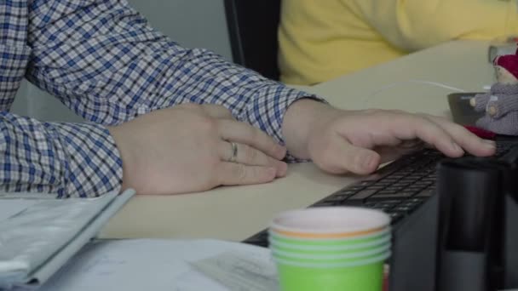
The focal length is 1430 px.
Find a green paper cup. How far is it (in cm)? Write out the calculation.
Location: (330, 248)
Edges: (271, 248), (388, 245)
Apparent span = sqrt((388 - 271)**2 + (248 - 245)**2) = 117 px
Actual span ~ 7.6 cm
Depth = focal length * actual span / apparent span = 1430 * 7.6 / 117 = 92.9 cm
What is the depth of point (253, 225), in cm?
128.7
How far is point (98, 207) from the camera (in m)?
1.154
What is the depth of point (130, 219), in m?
1.339
